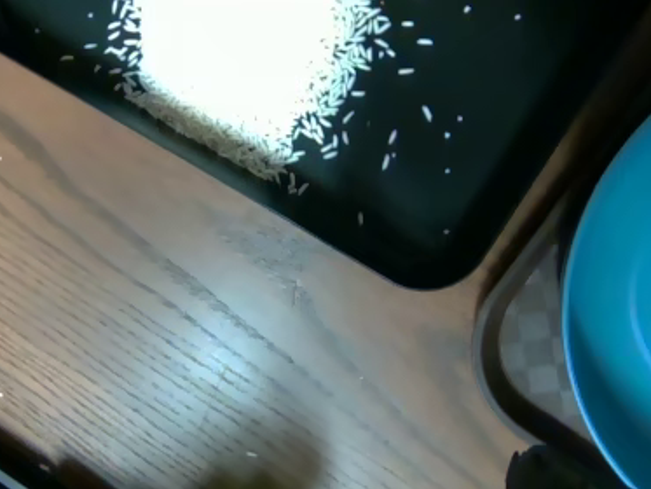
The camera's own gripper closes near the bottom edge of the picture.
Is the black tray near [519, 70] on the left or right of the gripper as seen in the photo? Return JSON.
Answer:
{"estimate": "right"}
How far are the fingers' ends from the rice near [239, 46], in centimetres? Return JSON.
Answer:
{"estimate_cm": 21.7}
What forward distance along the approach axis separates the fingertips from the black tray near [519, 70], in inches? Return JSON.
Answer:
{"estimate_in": 7.2}
